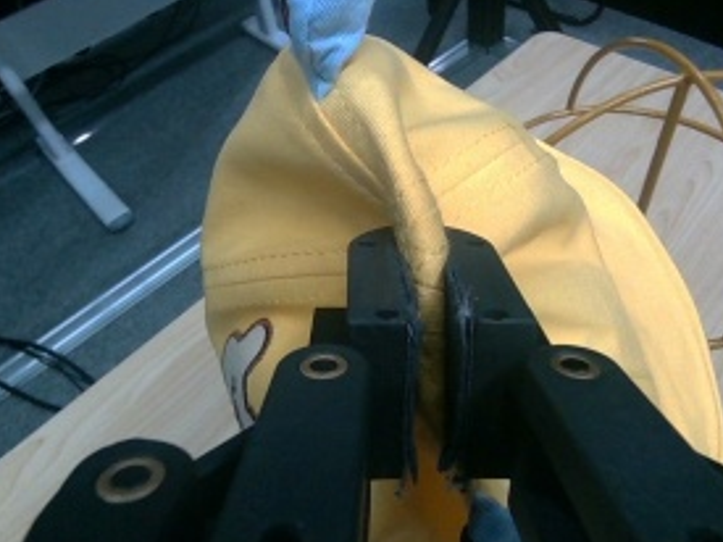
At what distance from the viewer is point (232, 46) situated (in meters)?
1.83

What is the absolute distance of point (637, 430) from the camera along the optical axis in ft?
0.20

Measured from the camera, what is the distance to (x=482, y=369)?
0.08 m

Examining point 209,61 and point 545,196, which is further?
point 209,61

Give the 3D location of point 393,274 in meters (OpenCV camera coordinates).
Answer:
(0.005, 0.001, 0.093)

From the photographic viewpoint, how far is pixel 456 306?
0.09m

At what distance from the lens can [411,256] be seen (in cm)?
9.7

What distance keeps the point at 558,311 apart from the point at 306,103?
0.224 ft

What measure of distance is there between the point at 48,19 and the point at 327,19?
5.225ft

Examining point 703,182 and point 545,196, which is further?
point 703,182

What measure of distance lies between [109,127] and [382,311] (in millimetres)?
1785

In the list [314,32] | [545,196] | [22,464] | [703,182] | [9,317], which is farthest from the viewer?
[9,317]

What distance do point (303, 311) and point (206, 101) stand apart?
168.5 cm

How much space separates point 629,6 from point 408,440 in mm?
1636

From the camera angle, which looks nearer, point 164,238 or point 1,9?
point 164,238

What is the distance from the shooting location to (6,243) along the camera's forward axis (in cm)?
141.8

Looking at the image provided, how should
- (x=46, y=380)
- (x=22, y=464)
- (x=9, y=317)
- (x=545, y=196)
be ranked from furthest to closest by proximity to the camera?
(x=9, y=317) > (x=46, y=380) > (x=22, y=464) > (x=545, y=196)

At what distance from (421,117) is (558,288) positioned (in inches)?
1.99

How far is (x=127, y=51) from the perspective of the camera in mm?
1890

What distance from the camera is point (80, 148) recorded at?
161.5 centimetres

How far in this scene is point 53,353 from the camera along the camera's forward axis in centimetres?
120.3

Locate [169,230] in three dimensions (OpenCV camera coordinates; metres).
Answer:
(-0.466, -0.100, 1.380)

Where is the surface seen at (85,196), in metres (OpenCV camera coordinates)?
(-0.701, -0.191, 1.436)
